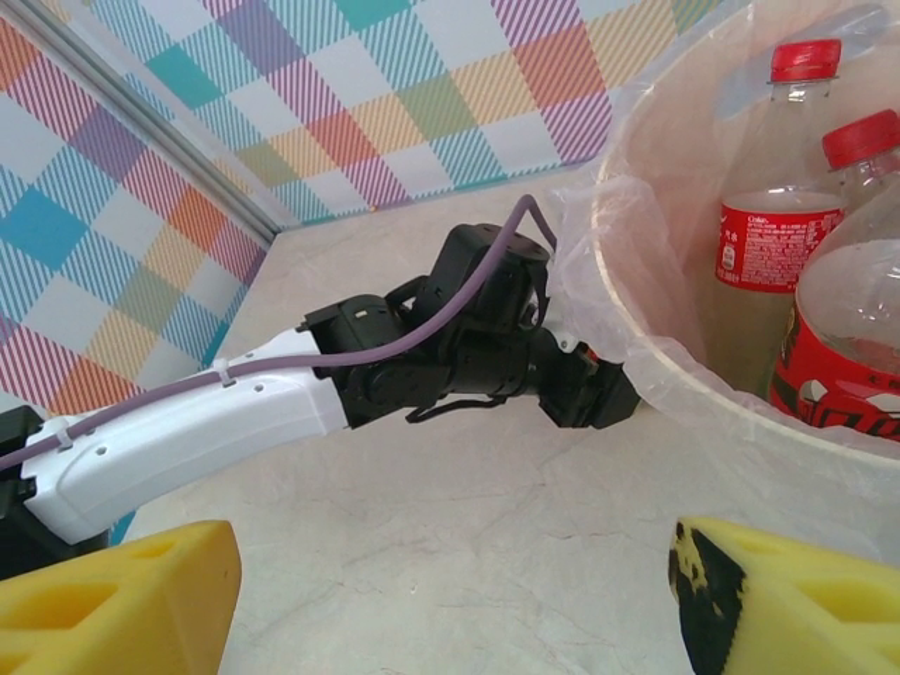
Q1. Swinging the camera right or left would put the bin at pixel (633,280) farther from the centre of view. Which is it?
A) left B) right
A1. A) left

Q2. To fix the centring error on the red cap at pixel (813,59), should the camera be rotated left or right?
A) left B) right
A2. B) right

